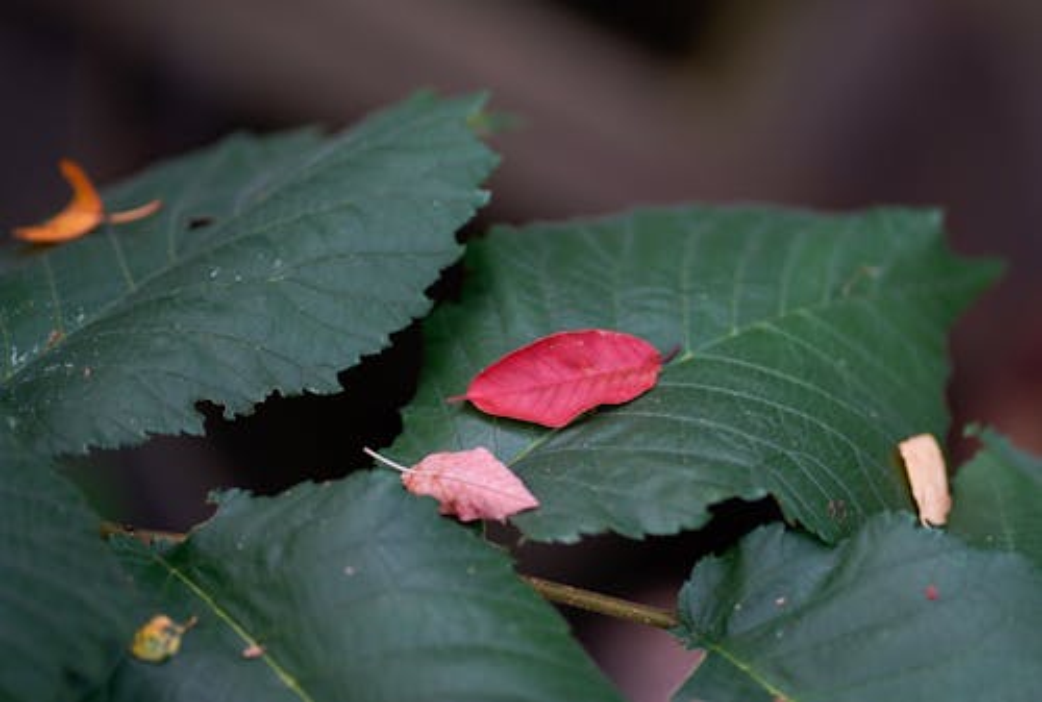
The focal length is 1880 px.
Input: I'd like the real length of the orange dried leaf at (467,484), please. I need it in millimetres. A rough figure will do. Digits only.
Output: 28
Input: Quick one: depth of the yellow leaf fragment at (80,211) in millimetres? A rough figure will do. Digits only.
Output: 374
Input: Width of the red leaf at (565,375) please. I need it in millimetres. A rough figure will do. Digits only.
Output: 14
